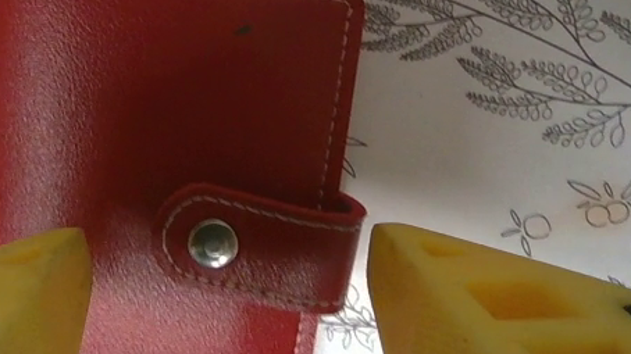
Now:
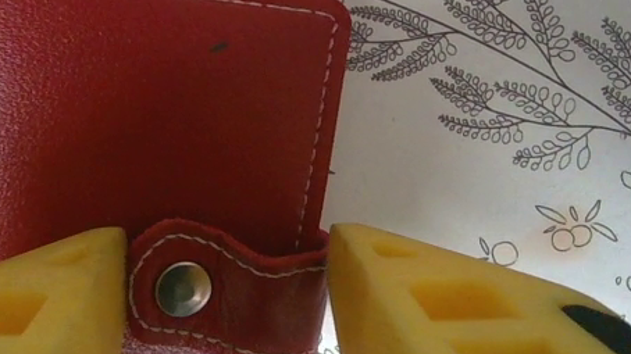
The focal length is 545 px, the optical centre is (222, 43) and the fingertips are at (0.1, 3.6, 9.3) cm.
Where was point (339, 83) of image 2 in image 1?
[354, 62]
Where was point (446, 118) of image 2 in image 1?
[474, 96]
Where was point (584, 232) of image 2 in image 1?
[621, 209]
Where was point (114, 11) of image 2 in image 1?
[151, 0]
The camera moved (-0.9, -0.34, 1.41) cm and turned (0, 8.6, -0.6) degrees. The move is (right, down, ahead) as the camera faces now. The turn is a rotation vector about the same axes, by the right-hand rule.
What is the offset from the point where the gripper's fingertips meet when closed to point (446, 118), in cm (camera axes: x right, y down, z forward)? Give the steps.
In image 1: (474, 96)
Lens distortion: small
With the camera's turn undone = (474, 96) rotated by (0, -8.6, 0.6) degrees = (380, 95)
Shift in x = 380 - 446 = -66 px
Pixels from centre = 380 - 222 = 158 px
Depth = (focal length × move right - pixels from centre × move ahead) / shift = (545 × (-0.9) - 158 × 1.41) / (-66) = (-490.5 - 222.78) / (-66) = -713.28 / (-66) = 10.8 cm
Right of the camera = (x - centre x) × depth / focal length = (446 - 222) × 10.8 / 545 = 4.4 cm
Down from the camera = (y - centre y) × depth / focal length = (118 - 43) × 10.8 / 545 = 1.5 cm
From the fingertips = (right, down, depth) - fingertips = (4.4, 1.5, 10.8) - (0.1, 3.6, 9.3) = (4.3, -2.1, 1.5) cm
Between the fingers? no
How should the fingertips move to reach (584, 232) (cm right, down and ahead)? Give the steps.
In image 1: (621, 209)
Lens distortion: small
With the camera's turn undone = (621, 209) rotated by (0, -8.6, 0.6) degrees = (505, 198)
Shift in x = 505 - 584 = -79 px
Pixels from centre = 505 - 222 = 283 px
Depth = (focal length × move right - pixels from centre × move ahead) / shift = (545 × (-0.9) - 283 × 1.41) / (-79) = (-490.5 - 399.03) / (-79) = -889.53 / (-79) = 11.3 cm
Right of the camera = (x - centre x) × depth / focal length = (584 - 222) × 11.3 / 545 = 7.5 cm
Down from the camera = (y - centre y) × depth / focal length = (232 - 43) × 11.3 / 545 = 3.9 cm
From the fingertips = (right, down, depth) - fingertips = (7.5, 3.9, 11.3) - (0.1, 3.6, 9.3) = (7.4, 0.3, 2.0) cm
Between the fingers? no
